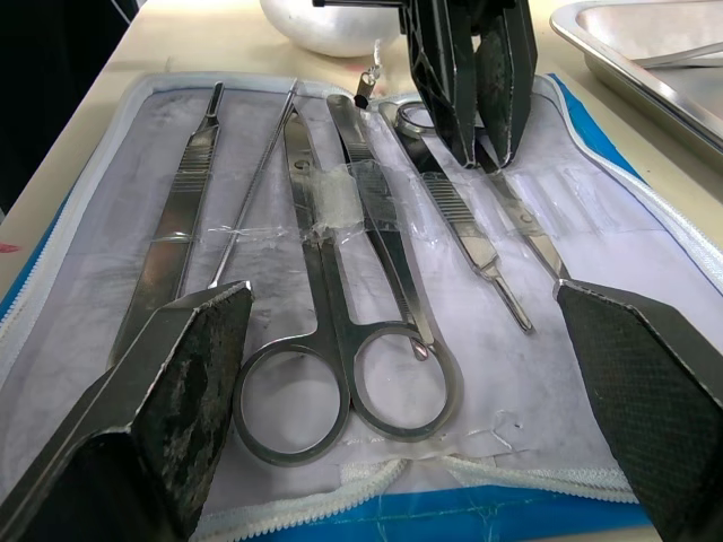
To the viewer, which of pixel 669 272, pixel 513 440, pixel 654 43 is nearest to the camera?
pixel 513 440

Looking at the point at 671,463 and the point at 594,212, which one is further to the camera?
the point at 594,212

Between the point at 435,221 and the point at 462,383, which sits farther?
the point at 435,221

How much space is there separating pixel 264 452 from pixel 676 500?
67mm

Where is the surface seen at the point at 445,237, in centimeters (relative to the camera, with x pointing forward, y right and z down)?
(12.3, 2.3, -0.8)

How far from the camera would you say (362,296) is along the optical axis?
10.9cm

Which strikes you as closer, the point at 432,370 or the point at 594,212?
the point at 432,370

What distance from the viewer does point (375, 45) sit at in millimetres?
214

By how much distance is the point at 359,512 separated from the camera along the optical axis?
7.7 cm

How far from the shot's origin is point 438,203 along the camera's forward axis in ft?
0.44

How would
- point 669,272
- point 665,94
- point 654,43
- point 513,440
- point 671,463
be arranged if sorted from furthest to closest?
point 654,43 > point 665,94 > point 669,272 > point 513,440 > point 671,463

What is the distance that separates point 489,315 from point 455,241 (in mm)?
25

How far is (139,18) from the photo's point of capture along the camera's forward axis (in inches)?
10.19

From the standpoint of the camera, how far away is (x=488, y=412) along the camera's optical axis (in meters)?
0.09

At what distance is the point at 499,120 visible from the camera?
0.14 m

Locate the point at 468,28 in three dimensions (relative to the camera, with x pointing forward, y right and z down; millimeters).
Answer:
(139, 34, -76)

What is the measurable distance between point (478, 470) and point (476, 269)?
0.05 m

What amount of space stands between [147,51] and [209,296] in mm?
199

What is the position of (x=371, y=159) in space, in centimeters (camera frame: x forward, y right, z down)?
(14.9, 0.3, -3.6)

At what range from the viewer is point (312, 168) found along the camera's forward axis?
0.14 metres

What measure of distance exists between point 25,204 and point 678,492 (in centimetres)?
16.5

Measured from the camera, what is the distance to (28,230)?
119mm

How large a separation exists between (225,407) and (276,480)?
1.6cm
